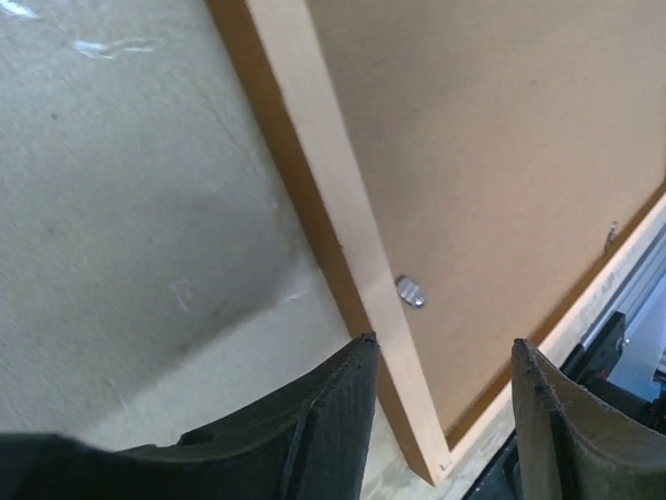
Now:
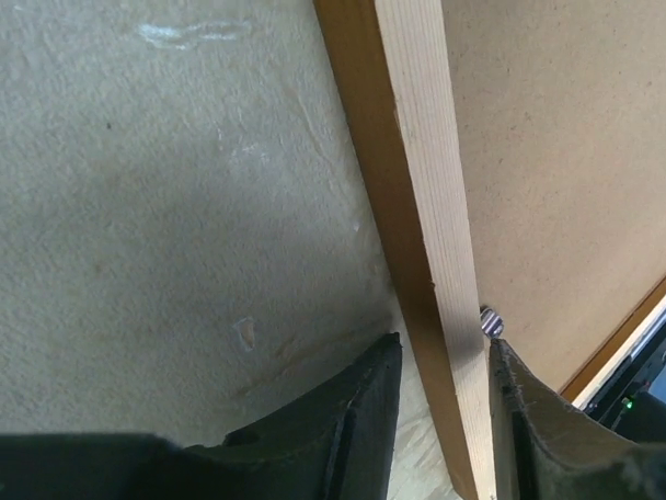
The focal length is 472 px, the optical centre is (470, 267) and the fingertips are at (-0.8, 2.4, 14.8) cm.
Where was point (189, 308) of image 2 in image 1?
[130, 268]
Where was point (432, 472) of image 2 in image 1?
[382, 445]
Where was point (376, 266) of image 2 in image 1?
[297, 241]
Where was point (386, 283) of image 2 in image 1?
[308, 256]
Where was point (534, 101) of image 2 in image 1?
[418, 96]
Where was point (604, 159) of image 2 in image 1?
[504, 150]
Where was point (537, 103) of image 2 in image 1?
[422, 98]
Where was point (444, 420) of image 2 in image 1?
[384, 391]
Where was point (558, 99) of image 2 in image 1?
[442, 95]
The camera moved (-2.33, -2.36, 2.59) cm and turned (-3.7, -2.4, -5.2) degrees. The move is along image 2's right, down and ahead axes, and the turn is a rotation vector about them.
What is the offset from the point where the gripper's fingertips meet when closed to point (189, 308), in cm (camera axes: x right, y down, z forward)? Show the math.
In image 1: (130, 268)
Lens distortion: small
Without the rotation = (130, 268) rotated by (3.7, 2.4, 5.2) degrees = (161, 209)
Shift in y = 209 - 308 = -99 px
Pixels from centre = 209 - 267 = -58 px
Depth = (focal length * move down - pixels from centre * move ahead) / shift = (472 * (-2.36) - (-58) * 2.59) / (-99) = (-1113.92 - (-150.22)) / (-99) = -963.7 / (-99) = 9.7 cm
Right of the camera = (x - centre x) * depth / focal length = (189 - 470) * 9.7 / 472 = -5.8 cm
Down from the camera = (y - centre y) * depth / focal length = (308 - 267) * 9.7 / 472 = 0.8 cm
From the fingertips = (right, down, depth) - fingertips = (-5.8, 0.8, 9.7) - (-0.8, 2.4, 14.8) = (-5.0, -1.6, -5.1) cm
Would the fingertips close on that exact spot? no
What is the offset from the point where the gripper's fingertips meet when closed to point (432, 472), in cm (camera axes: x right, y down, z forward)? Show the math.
In image 1: (382, 445)
Lens distortion: small
Without the rotation = (382, 445) rotated by (3.7, 2.4, 5.2) degrees = (390, 402)
Shift in y = 402 - 472 = -70 px
Pixels from centre = 402 - 267 = 135 px
Depth = (focal length * move down - pixels from centre * move ahead) / shift = (472 * (-2.36) - 135 * 2.59) / (-70) = (-1113.92 - 349.65) / (-70) = -1463.57 / (-70) = 20.9 cm
Right of the camera = (x - centre x) * depth / focal length = (432 - 470) * 20.9 / 472 = -1.7 cm
Down from the camera = (y - centre y) * depth / focal length = (472 - 267) * 20.9 / 472 = 9.1 cm
From the fingertips = (right, down, depth) - fingertips = (-1.7, 9.1, 20.9) - (-0.8, 2.4, 14.8) = (-0.9, 6.7, 6.1) cm
Would the fingertips close on that exact spot? no
